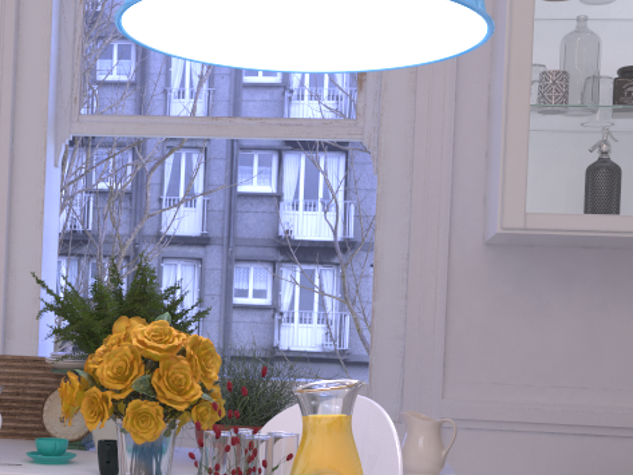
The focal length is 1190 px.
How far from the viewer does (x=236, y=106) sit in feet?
12.3

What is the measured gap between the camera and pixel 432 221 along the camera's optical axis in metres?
3.54

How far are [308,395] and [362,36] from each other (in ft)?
2.46

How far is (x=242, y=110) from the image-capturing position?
3.75 meters

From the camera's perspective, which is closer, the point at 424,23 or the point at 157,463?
the point at 157,463

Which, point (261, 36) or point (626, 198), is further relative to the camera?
point (626, 198)

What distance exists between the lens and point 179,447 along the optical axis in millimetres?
3249

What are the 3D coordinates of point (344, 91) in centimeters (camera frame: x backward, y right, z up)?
(-374, 8, 45)

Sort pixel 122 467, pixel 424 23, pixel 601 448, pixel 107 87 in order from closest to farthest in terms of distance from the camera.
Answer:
pixel 122 467
pixel 424 23
pixel 601 448
pixel 107 87

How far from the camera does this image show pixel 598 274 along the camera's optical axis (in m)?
3.52

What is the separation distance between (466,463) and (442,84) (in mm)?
1112

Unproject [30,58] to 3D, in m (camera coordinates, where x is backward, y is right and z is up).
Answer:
(-3.68, -0.89, 0.56)

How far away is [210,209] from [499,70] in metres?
3.84

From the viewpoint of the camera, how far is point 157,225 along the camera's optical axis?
274 inches

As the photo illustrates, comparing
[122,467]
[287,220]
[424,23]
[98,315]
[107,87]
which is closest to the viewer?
[122,467]

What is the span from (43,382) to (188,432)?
1.64 feet

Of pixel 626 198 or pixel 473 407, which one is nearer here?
pixel 626 198

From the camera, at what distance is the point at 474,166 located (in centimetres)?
356

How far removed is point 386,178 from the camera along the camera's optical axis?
11.8 feet

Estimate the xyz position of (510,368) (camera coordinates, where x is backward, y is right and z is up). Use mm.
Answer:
(-3506, 562, -384)

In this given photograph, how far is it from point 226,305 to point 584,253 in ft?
12.0

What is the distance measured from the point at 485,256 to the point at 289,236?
345cm

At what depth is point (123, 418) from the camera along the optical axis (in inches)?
60.8
